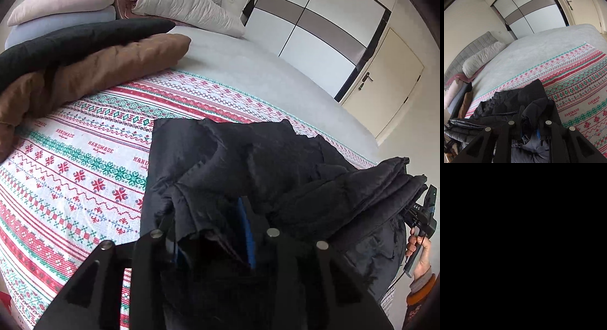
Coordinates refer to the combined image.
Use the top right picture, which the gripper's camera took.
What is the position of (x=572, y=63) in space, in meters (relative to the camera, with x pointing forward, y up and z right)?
(0.269, 0.078, 0.190)

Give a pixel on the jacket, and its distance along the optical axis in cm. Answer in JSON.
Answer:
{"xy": [517, 100], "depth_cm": 25.9}

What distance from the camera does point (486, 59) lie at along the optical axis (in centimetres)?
121.0

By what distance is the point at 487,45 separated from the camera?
1.600m

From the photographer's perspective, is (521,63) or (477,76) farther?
(477,76)

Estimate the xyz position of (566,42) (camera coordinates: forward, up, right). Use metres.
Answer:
(0.413, 0.266, 0.263)

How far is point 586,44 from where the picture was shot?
0.954ft

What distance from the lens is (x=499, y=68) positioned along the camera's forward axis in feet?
2.231

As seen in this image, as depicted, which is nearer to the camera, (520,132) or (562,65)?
(520,132)

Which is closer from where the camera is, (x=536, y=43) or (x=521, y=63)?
(x=521, y=63)

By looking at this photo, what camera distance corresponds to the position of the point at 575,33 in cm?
45.3

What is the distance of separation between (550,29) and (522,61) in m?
0.754

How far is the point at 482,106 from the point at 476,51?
162.6 cm

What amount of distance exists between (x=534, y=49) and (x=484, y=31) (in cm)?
184.2

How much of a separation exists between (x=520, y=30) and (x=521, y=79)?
84.76 inches

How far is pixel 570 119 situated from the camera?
0.148 meters

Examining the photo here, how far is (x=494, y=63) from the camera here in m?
0.928

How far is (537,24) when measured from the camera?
5.005 ft
